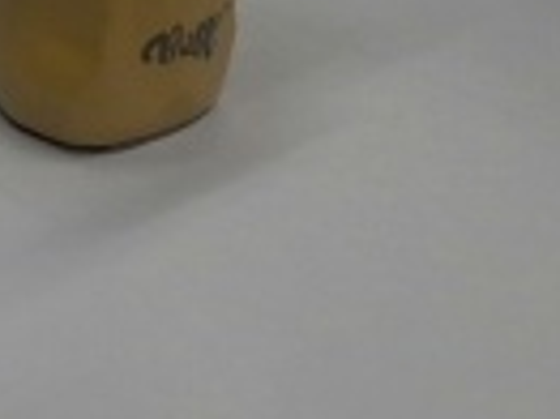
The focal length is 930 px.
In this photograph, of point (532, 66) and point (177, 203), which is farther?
point (532, 66)

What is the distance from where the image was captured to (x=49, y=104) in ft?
0.91

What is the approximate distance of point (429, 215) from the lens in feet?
0.96

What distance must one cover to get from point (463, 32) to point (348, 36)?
0.186 ft

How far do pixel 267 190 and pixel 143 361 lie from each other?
3.55 inches

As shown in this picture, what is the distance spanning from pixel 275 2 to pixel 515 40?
10.5 centimetres

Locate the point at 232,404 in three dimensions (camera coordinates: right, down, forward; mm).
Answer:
(-11, 44, 207)

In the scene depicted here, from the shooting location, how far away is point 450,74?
38.9 centimetres

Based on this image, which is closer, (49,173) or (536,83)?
(49,173)

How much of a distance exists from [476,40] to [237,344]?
246 mm

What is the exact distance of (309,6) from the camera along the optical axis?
42.9cm

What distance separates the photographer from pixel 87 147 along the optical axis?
11.43 inches

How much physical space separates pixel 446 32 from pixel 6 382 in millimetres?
288

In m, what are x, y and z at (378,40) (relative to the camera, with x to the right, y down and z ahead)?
(0.039, -0.069, 0.409)

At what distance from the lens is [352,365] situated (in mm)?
226

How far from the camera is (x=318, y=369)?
222 mm

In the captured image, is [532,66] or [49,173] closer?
[49,173]

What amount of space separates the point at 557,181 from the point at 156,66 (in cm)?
14.0

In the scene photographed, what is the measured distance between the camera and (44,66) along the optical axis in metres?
0.27

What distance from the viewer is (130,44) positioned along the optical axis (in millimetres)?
273

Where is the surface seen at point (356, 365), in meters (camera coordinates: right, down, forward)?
(0.018, 0.038, 0.226)
